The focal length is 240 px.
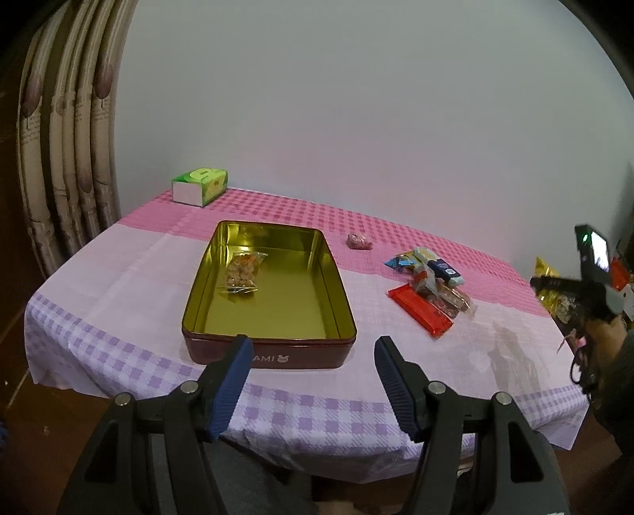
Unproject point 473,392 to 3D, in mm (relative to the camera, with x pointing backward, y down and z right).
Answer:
(-251, 163, 220)

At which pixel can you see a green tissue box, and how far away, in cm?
[200,185], 49.2 cm

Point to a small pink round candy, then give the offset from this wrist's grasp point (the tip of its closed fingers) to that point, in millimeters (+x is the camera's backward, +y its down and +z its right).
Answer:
(358, 241), offset (-360, -101, 94)

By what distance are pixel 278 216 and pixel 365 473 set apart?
51.4 cm

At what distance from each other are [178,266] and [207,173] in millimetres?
320

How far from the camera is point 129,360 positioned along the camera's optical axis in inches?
7.80

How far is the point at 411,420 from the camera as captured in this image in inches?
2.55

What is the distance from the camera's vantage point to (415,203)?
64.0 cm

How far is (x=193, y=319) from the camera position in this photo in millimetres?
236

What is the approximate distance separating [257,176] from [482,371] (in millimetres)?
693

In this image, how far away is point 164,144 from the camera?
0.588 m

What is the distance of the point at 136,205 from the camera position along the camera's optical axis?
71.5cm

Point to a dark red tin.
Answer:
(222, 348)

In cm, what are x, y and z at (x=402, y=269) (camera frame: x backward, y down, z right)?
(-47.0, -0.8, 18.1)

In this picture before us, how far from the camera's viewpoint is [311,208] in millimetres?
626

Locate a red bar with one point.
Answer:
[420,313]

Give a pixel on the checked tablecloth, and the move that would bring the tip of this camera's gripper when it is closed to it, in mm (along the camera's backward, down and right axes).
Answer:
(119, 277), offset (-157, -28, -297)

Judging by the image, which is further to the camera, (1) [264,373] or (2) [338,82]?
(2) [338,82]

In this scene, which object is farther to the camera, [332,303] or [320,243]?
[320,243]

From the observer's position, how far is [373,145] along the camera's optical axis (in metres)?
0.563

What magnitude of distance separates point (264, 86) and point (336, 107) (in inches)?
7.86

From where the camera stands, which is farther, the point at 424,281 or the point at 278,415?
the point at 424,281
